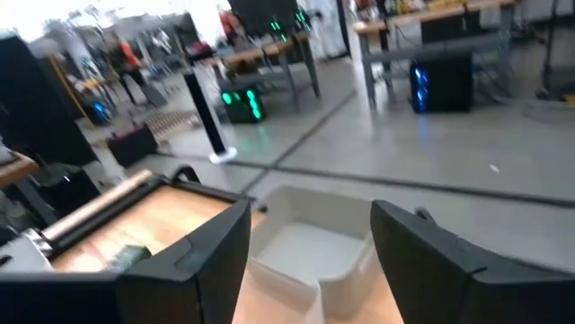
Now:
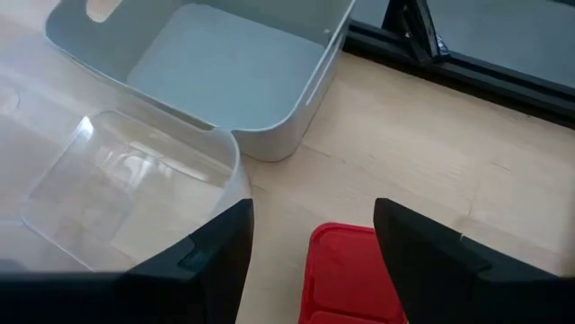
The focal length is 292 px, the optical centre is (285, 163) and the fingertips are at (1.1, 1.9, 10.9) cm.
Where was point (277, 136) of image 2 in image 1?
[342, 288]
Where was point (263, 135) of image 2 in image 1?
[335, 285]
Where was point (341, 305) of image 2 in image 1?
out of view
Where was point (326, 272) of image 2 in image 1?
out of view
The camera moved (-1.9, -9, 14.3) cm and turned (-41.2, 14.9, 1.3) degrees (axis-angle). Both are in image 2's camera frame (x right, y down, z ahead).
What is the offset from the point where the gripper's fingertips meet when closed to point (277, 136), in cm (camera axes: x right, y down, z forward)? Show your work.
Match in image 1: (342, 288)
Lens distortion: small
With the camera's turn undone = (342, 288) rotated by (41.2, -14.9, -1.3) degrees = (262, 66)
Disparity in y = 66 - 136 = -70 px
Pixels from centre = 66 - 163 = -97 px
Depth = (focal length * move down - pixels from centre * move ahead) / disparity = (292 * (-9) - (-97) * 14.3) / (-70) = (-2628 - (-1387.1)) / (-70) = -1240.9 / (-70) = 17.7 cm
Right of the camera = (x - centre x) * depth / focal length = (277 - 285) * 17.7 / 292 = -0.5 cm
Down from the camera = (y - centre y) * depth / focal length = (136 - 163) * 17.7 / 292 = -1.6 cm
From the fingertips = (right, down, depth) - fingertips = (-0.5, -1.6, 17.7) - (1.1, 1.9, 10.9) = (-1.6, -3.5, 6.8) cm
If I closed now, would that point be between the fingertips? no
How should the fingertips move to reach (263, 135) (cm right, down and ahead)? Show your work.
Match in image 1: (335, 285)
Lens distortion: small
With the camera's turn undone = (335, 285) rotated by (41.2, -14.9, -1.3) degrees = (255, 64)
Disparity in y = 64 - 135 = -71 px
Pixels from centre = 64 - 163 = -99 px
Depth = (focal length * move down - pixels from centre * move ahead) / disparity = (292 * (-9) - (-99) * 14.3) / (-71) = (-2628 - (-1415.7)) / (-71) = -1212.3 / (-71) = 17.1 cm
Right of the camera = (x - centre x) * depth / focal length = (263 - 285) * 17.1 / 292 = -1.3 cm
Down from the camera = (y - centre y) * depth / focal length = (135 - 163) * 17.1 / 292 = -1.6 cm
From the fingertips = (right, down, depth) - fingertips = (-1.3, -1.6, 17.1) - (1.1, 1.9, 10.9) = (-2.4, -3.5, 6.2) cm
If I closed now, would that point be between the fingertips? no
